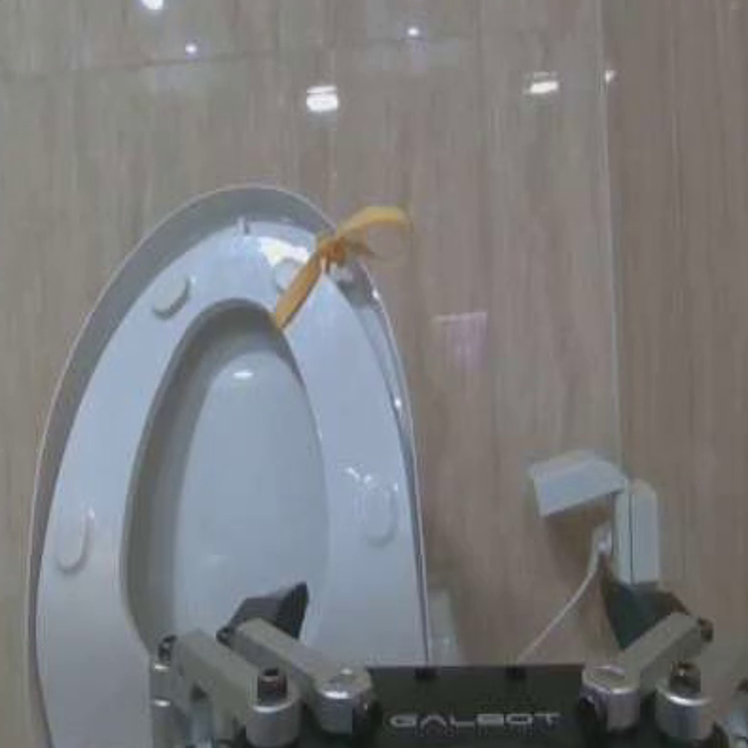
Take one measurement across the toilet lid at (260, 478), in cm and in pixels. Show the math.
Physical size ≈ 37.9 cm
Edge pixels: (35, 496), (413, 466)
Apparent size = sqrt((413 - 35)^2 + (496 - 466)^2) = 379 px
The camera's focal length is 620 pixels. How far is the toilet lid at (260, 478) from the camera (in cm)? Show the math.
Distance from the camera = focal length * physical size / apparent size = 620 * 37.9 / 379 = 62.0 cm
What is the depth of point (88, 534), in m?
0.60
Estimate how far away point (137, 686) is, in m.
0.59
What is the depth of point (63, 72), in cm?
93.4
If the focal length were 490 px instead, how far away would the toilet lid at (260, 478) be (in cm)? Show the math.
Distance from the camera = focal length * physical size / apparent size = 490 * 37.9 / 379 = 49.0 cm
